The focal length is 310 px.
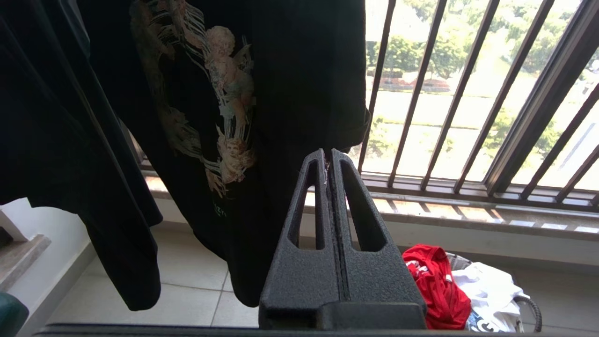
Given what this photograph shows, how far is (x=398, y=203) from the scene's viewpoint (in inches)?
49.34

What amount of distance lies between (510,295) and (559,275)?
723 mm

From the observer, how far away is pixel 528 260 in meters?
1.325

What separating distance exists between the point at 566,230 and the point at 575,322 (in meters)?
0.354

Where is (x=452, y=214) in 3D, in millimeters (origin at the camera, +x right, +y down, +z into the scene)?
(615, 167, 1219)

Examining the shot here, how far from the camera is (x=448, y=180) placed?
1.272m

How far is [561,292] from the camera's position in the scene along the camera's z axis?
1250mm

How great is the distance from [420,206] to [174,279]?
1073mm

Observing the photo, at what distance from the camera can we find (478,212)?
1.228m

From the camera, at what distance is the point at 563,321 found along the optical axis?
3.829ft

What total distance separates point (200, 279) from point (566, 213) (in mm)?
1534

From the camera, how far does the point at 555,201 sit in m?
1.212

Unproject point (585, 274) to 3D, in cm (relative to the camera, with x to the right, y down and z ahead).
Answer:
(123.8, 44.0, 130.9)

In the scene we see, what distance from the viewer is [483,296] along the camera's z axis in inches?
33.50

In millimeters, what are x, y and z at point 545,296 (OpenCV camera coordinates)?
(1008, 509, 1236)

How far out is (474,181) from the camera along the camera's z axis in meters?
1.286
